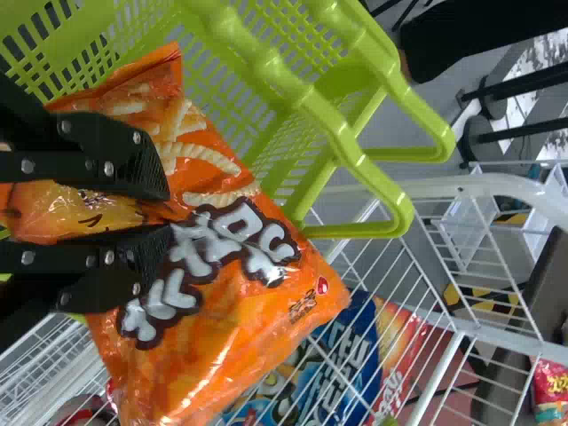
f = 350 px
- I'd like the distance from the camera to the surface at (x=540, y=400). (Unit: metres) A rough figure will do. Answer in a sentence.
- That's 1.0 meters.
- I'd like the distance from the camera to the surface at (x=474, y=134). (Unit: metres) A rough figure will do. Answer in a sentence.
- That's 2.2 meters.
- I'd like the distance from the camera to the surface at (x=491, y=82). (Unit: metres) A rough figure will do. Answer in a sentence.
- That's 2.3 meters.
- I'd like the distance from the camera to the surface at (x=480, y=45). (Unit: metres) A rough figure will do. Answer in a sentence.
- That's 1.4 meters.
- I'd like the distance from the camera to the surface at (x=67, y=305). (Unit: metres) A rough figure will do. Answer in a sentence.
- That's 0.1 meters.
- I'd like the distance from the camera to the surface at (x=493, y=128). (Unit: metres) A rough figure will do. Answer in a sentence.
- That's 2.3 meters.
